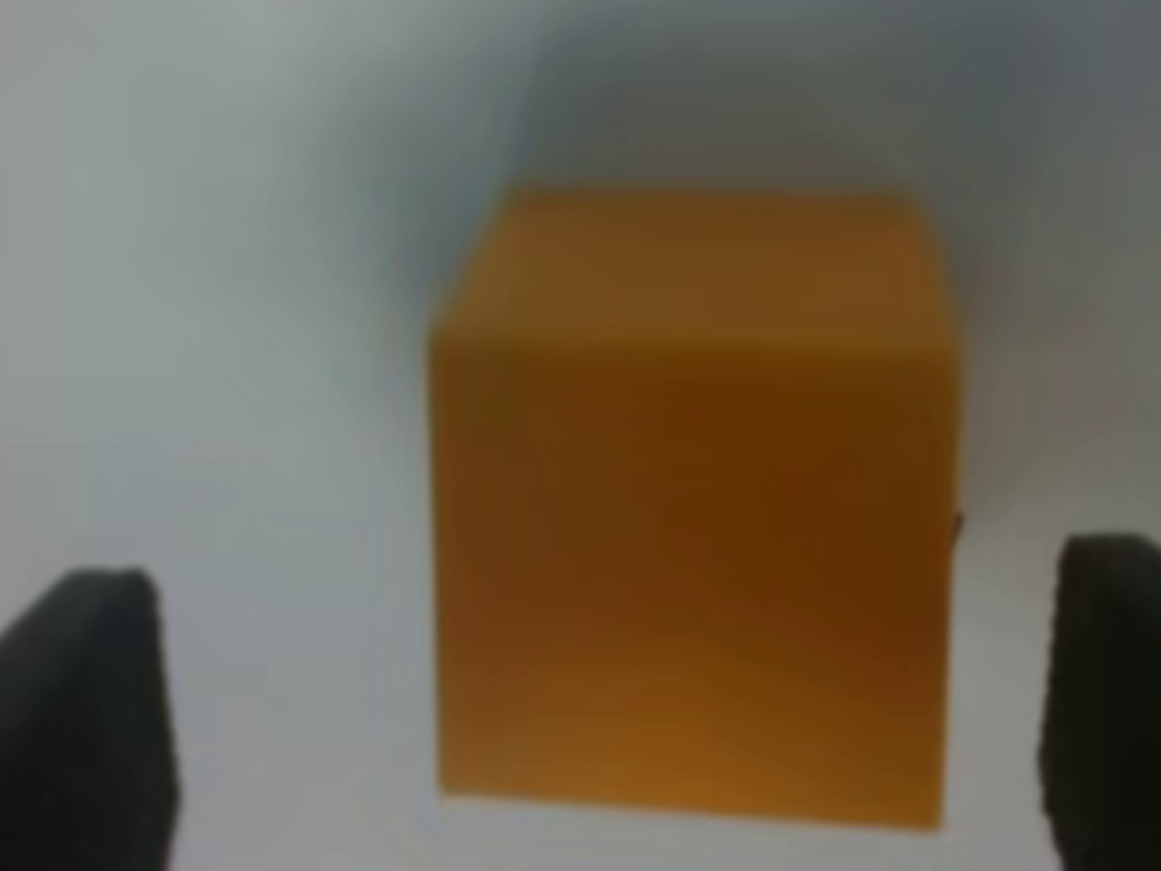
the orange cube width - 3.7 centimetres
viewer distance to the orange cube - 11.8 centimetres
